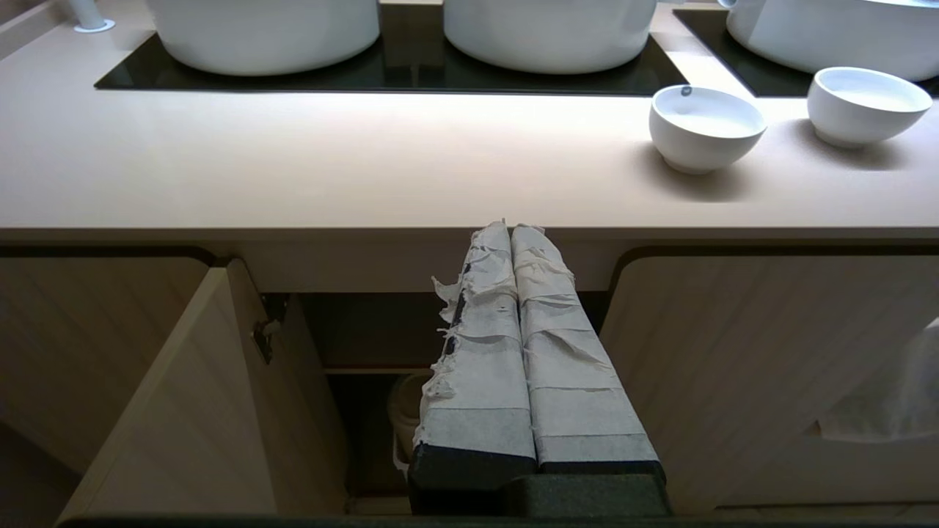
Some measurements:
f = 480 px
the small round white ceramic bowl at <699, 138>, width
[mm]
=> approx. 104 mm
